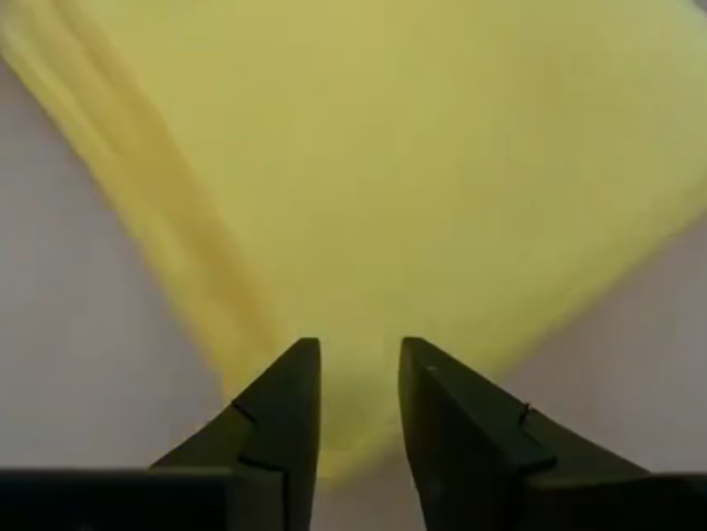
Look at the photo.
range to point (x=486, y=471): 2.6 inches
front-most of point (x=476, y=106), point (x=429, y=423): point (x=429, y=423)
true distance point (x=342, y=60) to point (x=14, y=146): 4.2 inches
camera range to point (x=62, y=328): 5.8 inches
